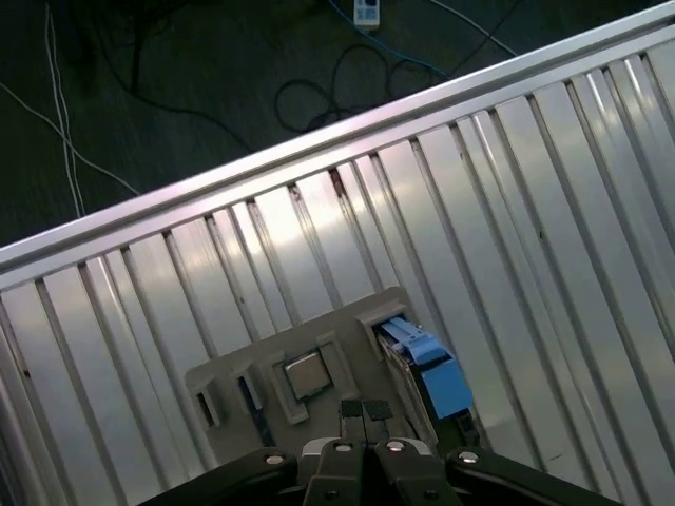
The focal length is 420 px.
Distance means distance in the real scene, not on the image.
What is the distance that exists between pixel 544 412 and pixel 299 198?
11.82 inches

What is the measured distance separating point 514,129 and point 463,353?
0.706ft

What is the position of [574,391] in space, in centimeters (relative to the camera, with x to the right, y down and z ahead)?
(22.1, 12.4, 38.3)

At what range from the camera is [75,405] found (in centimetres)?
36.6

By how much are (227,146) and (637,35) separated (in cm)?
101.9

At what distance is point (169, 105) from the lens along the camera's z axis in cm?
121.2

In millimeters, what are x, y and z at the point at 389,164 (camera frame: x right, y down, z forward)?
(50, -86, 385)

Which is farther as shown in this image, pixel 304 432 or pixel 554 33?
pixel 554 33

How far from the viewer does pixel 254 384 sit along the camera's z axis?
0.35 metres

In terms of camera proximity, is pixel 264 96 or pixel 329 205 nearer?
pixel 329 205

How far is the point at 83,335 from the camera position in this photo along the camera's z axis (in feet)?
1.21

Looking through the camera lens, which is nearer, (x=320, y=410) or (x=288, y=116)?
(x=320, y=410)

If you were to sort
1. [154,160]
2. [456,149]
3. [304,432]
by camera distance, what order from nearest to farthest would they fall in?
[304,432]
[456,149]
[154,160]

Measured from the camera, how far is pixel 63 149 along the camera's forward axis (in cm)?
120.0

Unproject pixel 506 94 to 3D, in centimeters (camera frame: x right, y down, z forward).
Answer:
(16.1, -15.3, 39.0)

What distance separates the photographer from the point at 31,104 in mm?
1202

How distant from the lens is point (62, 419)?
365 millimetres

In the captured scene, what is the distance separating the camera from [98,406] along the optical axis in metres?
0.37

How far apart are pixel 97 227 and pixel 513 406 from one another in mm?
410

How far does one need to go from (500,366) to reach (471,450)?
29.8 cm

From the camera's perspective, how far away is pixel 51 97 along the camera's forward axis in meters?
1.20

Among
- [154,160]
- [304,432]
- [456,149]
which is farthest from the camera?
[154,160]

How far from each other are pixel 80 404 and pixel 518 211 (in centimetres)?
43.3
